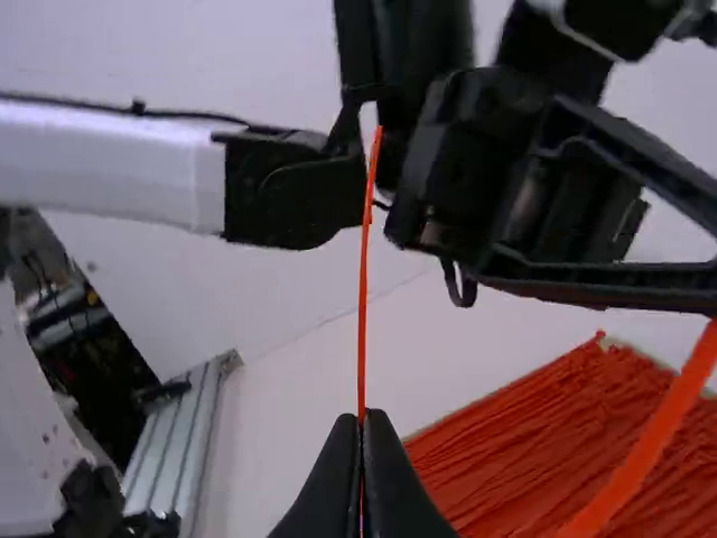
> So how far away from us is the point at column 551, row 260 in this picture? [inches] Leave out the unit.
5.6
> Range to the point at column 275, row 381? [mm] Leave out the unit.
757
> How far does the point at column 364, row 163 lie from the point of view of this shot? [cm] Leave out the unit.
21.8
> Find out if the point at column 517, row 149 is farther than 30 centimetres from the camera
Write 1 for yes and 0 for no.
0
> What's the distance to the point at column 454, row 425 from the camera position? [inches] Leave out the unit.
19.5
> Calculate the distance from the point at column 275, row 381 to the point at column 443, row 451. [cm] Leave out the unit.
37.0
